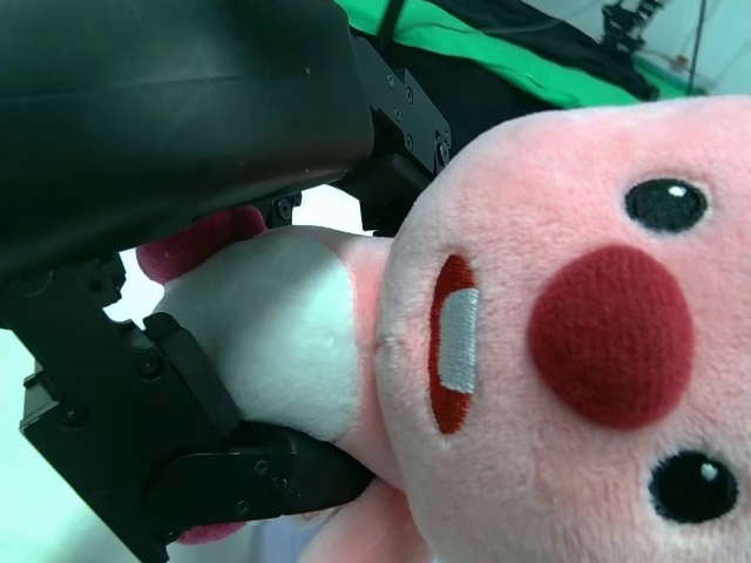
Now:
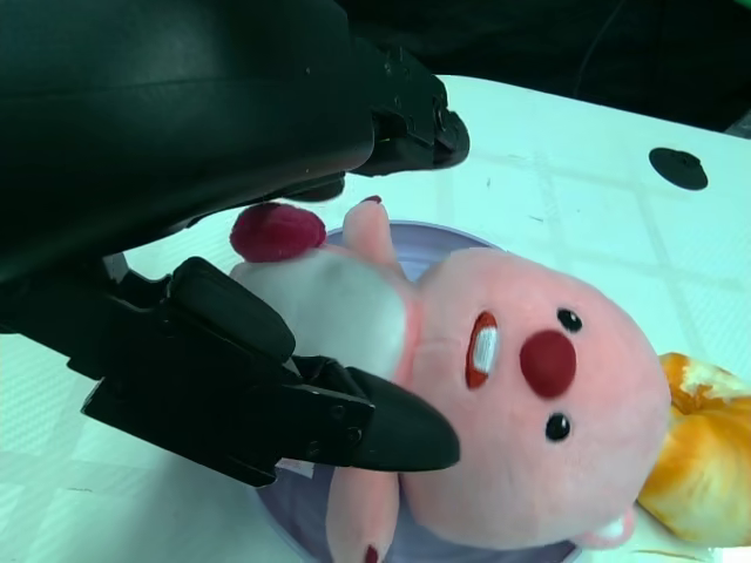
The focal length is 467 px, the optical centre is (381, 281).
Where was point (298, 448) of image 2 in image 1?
on the gripper
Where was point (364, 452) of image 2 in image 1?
on the gripper
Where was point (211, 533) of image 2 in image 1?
out of view
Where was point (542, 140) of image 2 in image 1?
hidden
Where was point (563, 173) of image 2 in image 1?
hidden
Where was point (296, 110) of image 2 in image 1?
on the gripper
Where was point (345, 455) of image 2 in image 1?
on the gripper
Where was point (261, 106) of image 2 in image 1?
on the gripper
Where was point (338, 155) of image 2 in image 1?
on the gripper
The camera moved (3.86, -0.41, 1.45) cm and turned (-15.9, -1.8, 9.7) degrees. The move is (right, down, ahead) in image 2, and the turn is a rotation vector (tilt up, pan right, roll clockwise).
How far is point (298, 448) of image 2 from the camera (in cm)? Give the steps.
In image 1: it moves with the camera, so can't triangulate
Estimated depth ≈ 9.4 cm
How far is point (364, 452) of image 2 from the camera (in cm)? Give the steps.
In image 1: it moves with the camera, so can't triangulate
Estimated depth ≈ 9.8 cm
